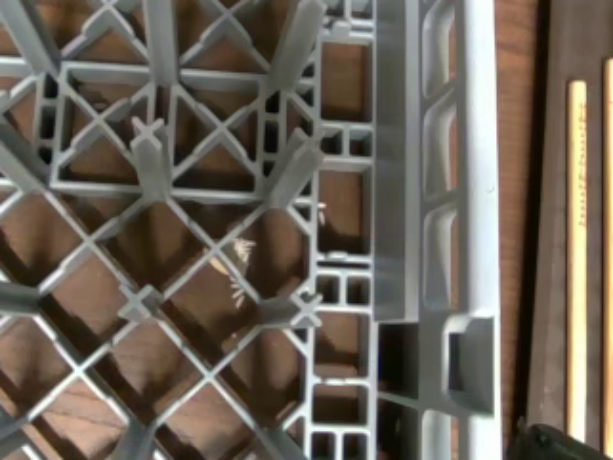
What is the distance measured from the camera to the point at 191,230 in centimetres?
26.7

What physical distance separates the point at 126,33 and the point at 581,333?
25.1 cm

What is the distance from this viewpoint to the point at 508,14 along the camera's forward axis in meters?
0.327

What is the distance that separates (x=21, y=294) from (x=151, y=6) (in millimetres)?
120

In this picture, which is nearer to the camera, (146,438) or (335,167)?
(146,438)

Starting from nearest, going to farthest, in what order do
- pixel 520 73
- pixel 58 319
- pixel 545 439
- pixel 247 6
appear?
pixel 545 439, pixel 58 319, pixel 247 6, pixel 520 73

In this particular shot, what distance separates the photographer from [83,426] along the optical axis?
0.259 m

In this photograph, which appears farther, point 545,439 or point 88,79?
point 88,79

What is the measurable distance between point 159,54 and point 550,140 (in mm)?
191

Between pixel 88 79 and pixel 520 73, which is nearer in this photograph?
pixel 88 79

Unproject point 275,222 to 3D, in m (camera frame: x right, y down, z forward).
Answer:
(-0.015, -0.003, 0.287)

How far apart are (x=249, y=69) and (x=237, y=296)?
10.6 centimetres

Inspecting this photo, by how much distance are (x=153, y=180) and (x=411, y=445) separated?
0.143 metres

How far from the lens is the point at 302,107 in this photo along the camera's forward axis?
11.21 inches

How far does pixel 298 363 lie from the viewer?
279 mm

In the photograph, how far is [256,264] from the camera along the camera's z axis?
284 millimetres

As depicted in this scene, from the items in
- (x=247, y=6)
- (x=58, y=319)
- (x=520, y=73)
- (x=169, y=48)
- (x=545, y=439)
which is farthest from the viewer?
(x=520, y=73)

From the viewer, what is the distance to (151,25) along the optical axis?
22.2 centimetres

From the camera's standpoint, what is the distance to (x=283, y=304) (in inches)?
10.28

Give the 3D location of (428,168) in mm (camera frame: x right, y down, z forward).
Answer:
(45, -23, 240)

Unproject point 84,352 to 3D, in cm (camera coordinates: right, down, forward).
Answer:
(-9.8, 5.4, 26.3)

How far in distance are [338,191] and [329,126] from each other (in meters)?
0.030

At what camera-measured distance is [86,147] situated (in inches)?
10.68
